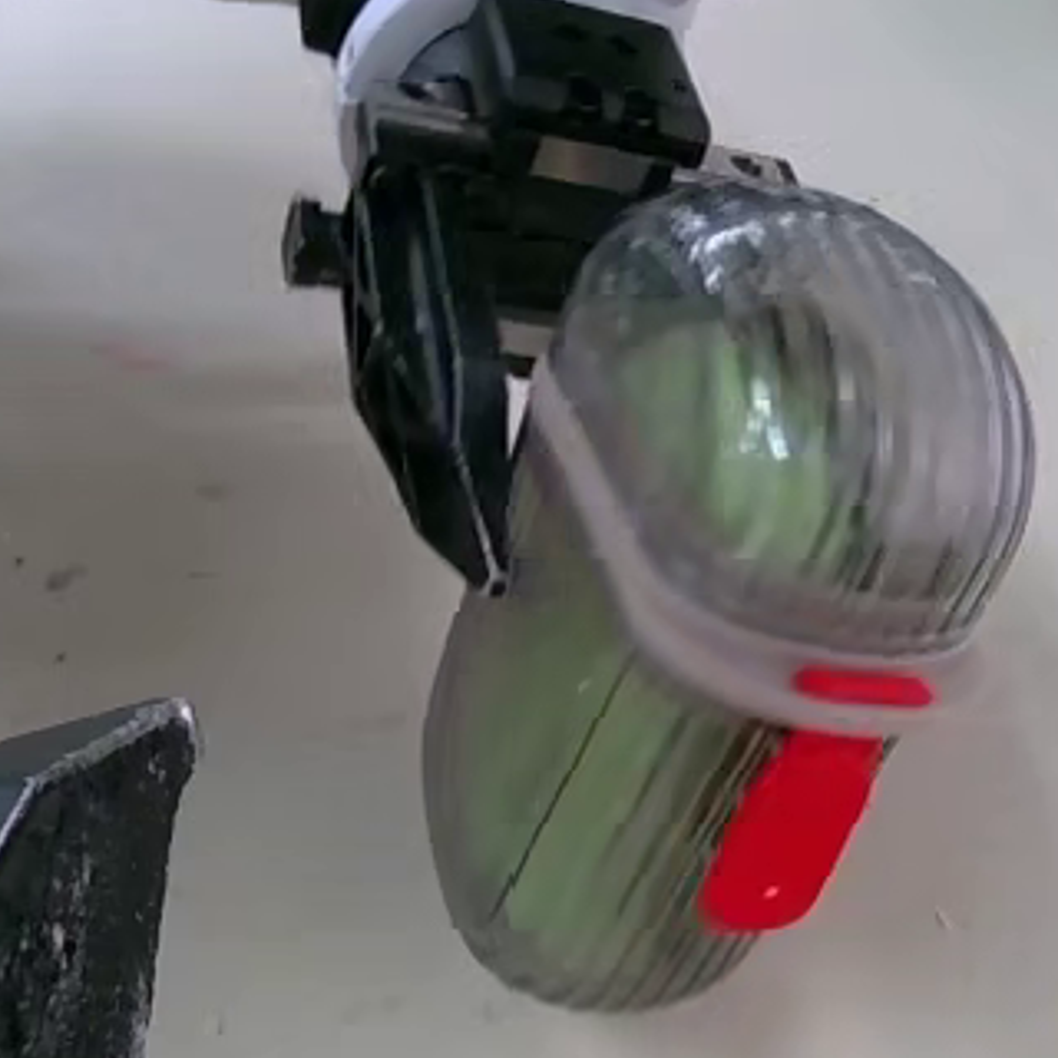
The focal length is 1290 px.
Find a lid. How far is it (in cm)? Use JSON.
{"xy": [781, 401], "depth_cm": 13.0}
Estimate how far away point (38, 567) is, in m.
0.26
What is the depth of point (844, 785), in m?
0.15
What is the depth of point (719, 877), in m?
0.16
